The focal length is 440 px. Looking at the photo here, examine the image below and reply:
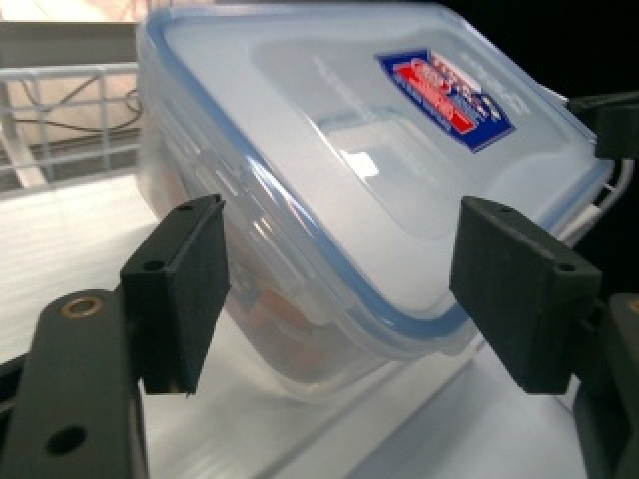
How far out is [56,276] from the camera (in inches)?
15.26

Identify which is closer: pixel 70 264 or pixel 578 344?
pixel 578 344

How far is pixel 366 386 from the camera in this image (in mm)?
374

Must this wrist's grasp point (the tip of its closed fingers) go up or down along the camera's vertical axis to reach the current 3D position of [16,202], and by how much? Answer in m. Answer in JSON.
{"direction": "up", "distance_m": 0.040}

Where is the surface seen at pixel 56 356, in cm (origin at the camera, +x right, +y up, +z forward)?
(-3.8, -1.7, 6.2)

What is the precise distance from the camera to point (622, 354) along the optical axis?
6.8 centimetres

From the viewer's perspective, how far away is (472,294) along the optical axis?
0.112 metres

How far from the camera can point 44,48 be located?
1.375 meters

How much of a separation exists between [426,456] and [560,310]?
0.325 m

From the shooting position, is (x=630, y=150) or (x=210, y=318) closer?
(x=210, y=318)

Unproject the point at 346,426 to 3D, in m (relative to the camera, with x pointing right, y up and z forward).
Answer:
(0.021, -0.148, 0.343)

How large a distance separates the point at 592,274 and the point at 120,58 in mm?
1788

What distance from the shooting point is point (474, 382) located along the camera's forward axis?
427 millimetres

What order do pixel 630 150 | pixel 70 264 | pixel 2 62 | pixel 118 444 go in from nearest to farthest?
pixel 118 444
pixel 630 150
pixel 70 264
pixel 2 62

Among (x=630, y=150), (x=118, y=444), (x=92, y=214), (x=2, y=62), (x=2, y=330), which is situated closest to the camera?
(x=118, y=444)

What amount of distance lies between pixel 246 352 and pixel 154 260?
0.991 ft

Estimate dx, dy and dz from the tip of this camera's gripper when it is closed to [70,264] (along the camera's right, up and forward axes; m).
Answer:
(-0.241, -0.021, 0.289)

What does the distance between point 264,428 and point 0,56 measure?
1512mm

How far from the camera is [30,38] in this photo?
1.332 m

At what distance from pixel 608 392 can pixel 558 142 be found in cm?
20.0

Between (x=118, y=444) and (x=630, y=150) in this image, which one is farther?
(x=630, y=150)

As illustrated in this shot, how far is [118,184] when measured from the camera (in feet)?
1.637

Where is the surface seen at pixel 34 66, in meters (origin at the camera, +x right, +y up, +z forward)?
(-0.929, 0.564, 1.387)

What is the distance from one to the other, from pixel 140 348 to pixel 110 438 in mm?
33

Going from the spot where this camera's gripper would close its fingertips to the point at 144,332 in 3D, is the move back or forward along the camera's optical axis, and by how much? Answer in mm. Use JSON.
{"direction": "back", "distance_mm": 32}

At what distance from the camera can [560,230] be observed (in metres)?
0.197

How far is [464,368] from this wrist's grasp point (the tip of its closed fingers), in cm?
36.9
